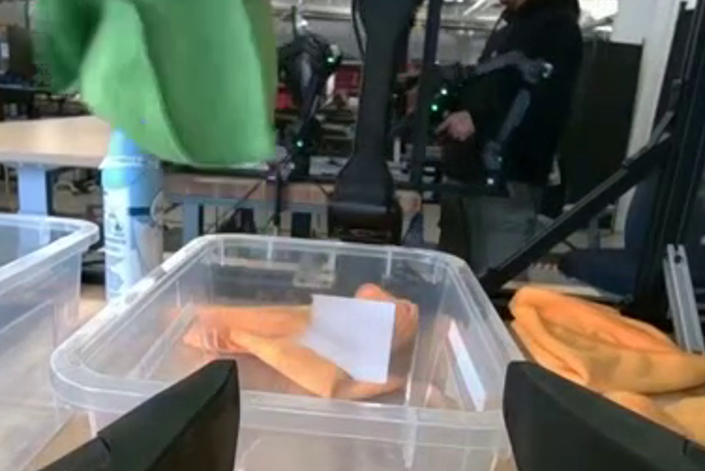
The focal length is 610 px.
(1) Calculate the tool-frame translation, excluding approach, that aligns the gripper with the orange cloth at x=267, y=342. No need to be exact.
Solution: It's 5 cm left and 12 cm down in the gripper's frame.
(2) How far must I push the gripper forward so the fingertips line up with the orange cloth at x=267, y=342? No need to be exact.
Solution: Around 28 cm forward.
